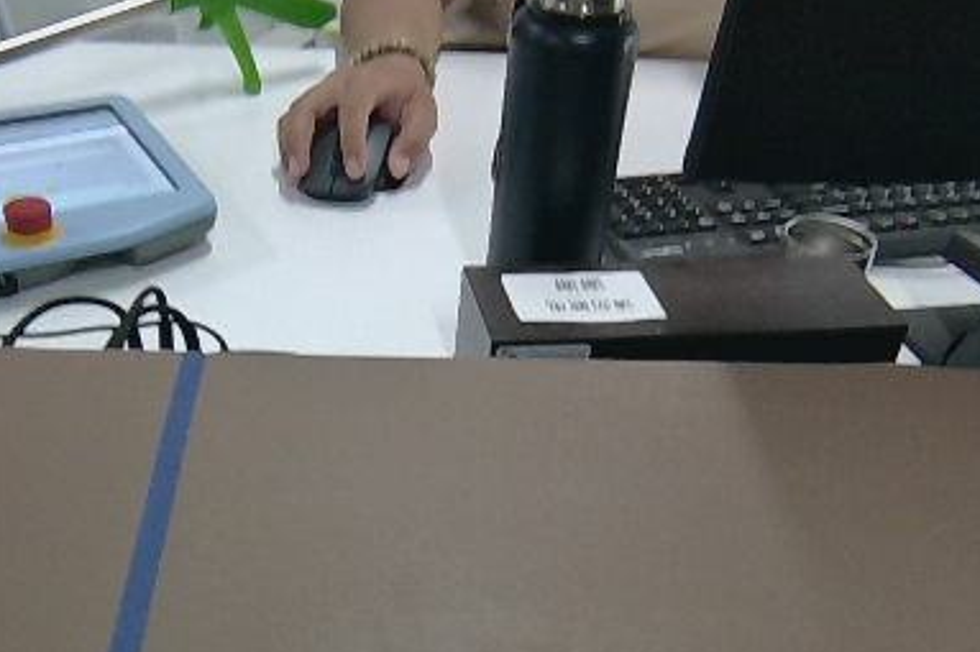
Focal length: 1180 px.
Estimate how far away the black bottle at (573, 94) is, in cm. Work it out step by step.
Actual size ≈ 6.5 cm
Edge pixels: (506, 87), (625, 100)
Size in pixels = √((625 − 506)² + (100 − 87)²) = 120 px
Distance from the camera = focal length × actual size ÷ size in pixels = 1180 × 6.5 ÷ 120 = 63.9 cm
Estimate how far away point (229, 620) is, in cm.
38.8
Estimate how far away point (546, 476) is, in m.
0.46
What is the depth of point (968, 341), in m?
0.69
